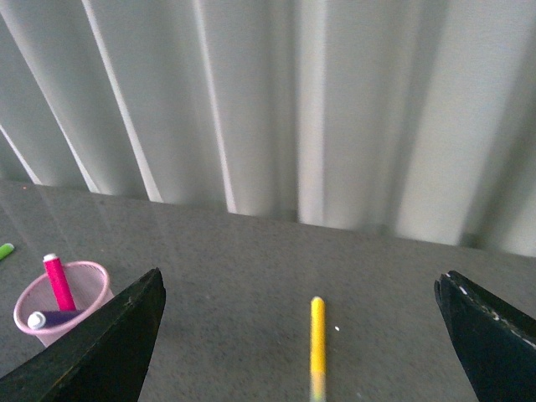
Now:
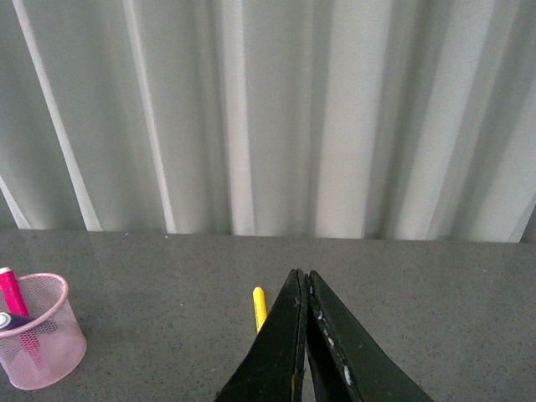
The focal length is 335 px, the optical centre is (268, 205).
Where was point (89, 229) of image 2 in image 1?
[151, 199]
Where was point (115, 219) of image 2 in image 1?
[175, 192]
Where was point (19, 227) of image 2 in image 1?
[90, 190]
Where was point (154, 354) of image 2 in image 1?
[195, 361]
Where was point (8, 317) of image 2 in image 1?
[43, 317]
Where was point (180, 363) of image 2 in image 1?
[221, 378]
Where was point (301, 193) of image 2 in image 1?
[384, 183]
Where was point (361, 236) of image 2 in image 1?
[455, 242]
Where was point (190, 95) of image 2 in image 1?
[258, 58]
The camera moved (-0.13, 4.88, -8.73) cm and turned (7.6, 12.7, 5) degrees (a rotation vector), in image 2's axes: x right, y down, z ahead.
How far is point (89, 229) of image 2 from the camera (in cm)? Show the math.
Match in image 1: (151, 199)
Lens distortion: small
With the camera's turn undone = (151, 199) rotated by (-7.6, -12.7, -5) degrees = (59, 261)
Disparity in y = 261 - 229 = 32 px
Pixels from centre = 261 - 205 = 56 px
Depth = (focal length * move down - pixels from centre * move ahead) / disparity = (335 * 4.88 - 56 * (-8.73)) / 32 = (1634.8 - (-488.88)) / 32 = 2123.68 / 32 = 66.4 cm
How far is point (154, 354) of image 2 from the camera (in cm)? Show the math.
Match in image 1: (195, 361)
Lens distortion: small
With the camera's turn undone = (195, 361) rotated by (-7.6, -12.7, -5) degrees = (121, 445)
Disparity in y = 445 - 354 = 91 px
Pixels from centre = 445 - 205 = 240 px
Depth = (focal length * move down - pixels from centre * move ahead) / disparity = (335 * 4.88 - 240 * (-8.73)) / 91 = (1634.8 - (-2095.2)) / 91 = 3730 / 91 = 41.0 cm
